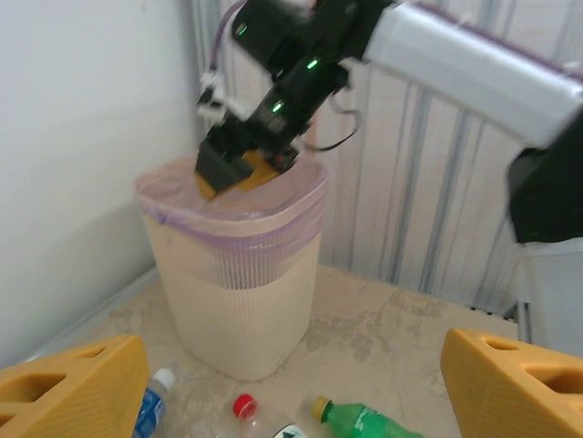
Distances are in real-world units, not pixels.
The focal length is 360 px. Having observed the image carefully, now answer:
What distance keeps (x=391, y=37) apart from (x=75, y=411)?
0.35 meters

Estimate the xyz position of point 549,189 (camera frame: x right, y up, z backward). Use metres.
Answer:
(0.221, 0.023, -0.297)

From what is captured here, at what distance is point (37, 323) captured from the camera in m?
0.67

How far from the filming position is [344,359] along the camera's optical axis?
0.59 m

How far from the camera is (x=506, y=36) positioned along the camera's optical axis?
551mm

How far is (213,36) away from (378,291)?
66.1cm

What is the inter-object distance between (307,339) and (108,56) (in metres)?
0.65

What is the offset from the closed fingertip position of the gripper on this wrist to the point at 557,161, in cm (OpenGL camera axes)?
(22.0, 8.0, -19.3)

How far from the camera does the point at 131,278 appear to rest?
854mm

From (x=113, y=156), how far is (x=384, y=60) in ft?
2.00

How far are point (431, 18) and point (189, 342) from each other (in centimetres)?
55.6

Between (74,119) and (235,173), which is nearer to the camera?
(235,173)

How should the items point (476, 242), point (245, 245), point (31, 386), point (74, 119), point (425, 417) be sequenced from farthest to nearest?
1. point (476, 242)
2. point (74, 119)
3. point (425, 417)
4. point (245, 245)
5. point (31, 386)

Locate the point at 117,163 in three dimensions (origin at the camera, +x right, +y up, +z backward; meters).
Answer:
(-0.359, 0.112, -0.747)

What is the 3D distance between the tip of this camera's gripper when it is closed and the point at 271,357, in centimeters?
48.9

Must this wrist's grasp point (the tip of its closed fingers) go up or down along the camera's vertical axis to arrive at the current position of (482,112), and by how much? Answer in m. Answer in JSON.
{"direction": "up", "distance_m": 0.128}

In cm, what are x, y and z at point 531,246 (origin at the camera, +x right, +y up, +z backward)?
(22.9, -2.8, -33.1)

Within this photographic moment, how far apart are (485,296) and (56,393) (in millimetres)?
832

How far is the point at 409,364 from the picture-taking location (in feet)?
1.91

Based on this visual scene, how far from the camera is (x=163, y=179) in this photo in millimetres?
551

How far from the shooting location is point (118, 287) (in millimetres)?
826

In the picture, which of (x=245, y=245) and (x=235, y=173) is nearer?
(x=235, y=173)

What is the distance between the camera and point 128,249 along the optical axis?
82.8 centimetres

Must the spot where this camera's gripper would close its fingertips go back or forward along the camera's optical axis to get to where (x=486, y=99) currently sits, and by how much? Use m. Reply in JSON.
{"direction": "forward", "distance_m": 0.216}

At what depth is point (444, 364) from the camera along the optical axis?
0.302 feet

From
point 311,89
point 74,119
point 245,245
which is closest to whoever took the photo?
point 311,89
